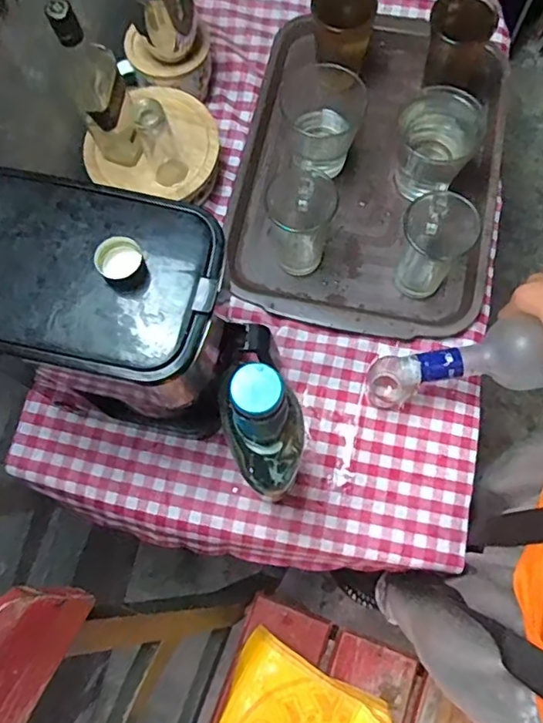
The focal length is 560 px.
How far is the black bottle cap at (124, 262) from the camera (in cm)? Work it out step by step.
Opposite edges: (121, 236), (121, 294)
True size ≈ 3.8 cm
Size in the image = 294 − 236 = 58 px
Distance from the camera = focal length × true size ÷ size in the image = 560 × 3.8 ÷ 58 = 36.7 cm
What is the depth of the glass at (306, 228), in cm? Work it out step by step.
Opposite edges: (314, 170), (285, 272)
True size ≈ 11.7 cm
Size in the image = √((314 − 285)² + (272 − 170)²) = 106 px
Distance from the camera = focal length × true size ÷ size in the image = 560 × 11.7 ÷ 106 = 61.8 cm
